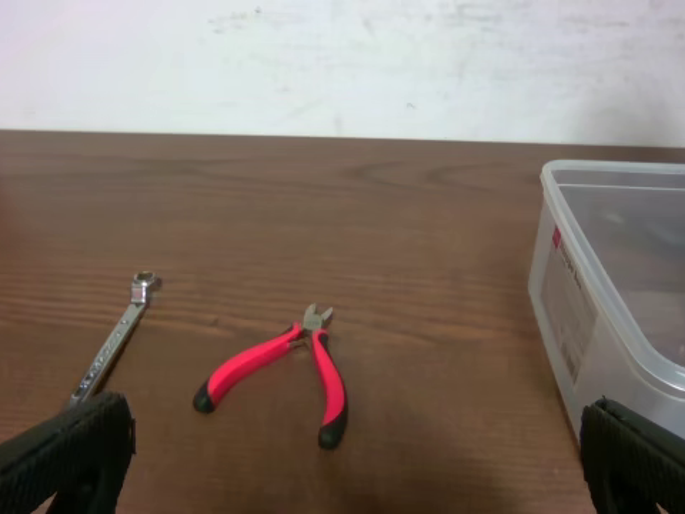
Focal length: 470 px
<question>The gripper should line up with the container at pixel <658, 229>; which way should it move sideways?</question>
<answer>right</answer>
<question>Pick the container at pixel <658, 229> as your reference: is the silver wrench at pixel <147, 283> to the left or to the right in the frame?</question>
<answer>left</answer>
